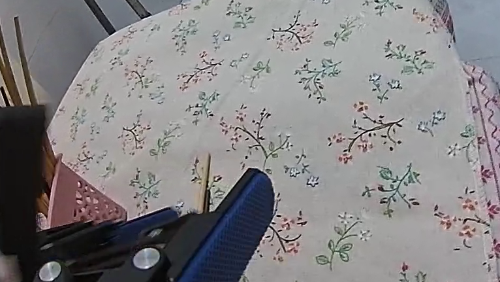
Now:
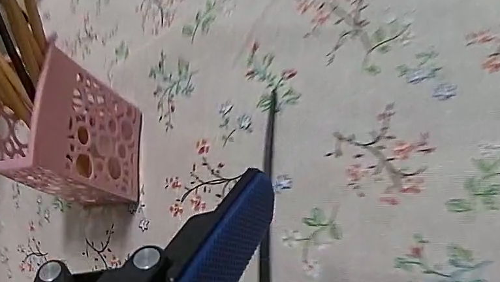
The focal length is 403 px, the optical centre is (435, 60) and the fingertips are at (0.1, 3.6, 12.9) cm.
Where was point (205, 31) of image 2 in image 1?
[165, 151]
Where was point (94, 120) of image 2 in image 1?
[91, 216]
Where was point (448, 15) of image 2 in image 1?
[314, 126]
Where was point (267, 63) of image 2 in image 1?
[204, 172]
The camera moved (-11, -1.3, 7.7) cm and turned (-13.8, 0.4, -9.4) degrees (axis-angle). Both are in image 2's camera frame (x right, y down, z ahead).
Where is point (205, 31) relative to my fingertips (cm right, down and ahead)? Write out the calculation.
Same point in image 1: (165, 151)
Lens distortion: too large to triangulate
Depth by eye: about 25.1 cm
Right of the camera: about -16.2 cm
Down from the camera: about -2.1 cm
From the fingertips = (right, down, depth) - fingertips = (-16.2, -2.1, 25.1) - (0.1, 3.6, 12.9) = (-16.3, -5.7, 12.2) cm
Is that point where the fingertips would close? no
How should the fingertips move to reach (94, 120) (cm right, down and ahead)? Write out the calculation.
Same point in image 1: (91, 216)
Lens distortion: too large to triangulate
Depth by eye: about 17.8 cm
Right of the camera: about -20.9 cm
Down from the camera: about 3.7 cm
From the fingertips = (right, down, depth) - fingertips = (-20.9, 3.7, 17.8) - (0.1, 3.6, 12.9) = (-21.0, 0.1, 4.9) cm
Is that point where the fingertips would close? no
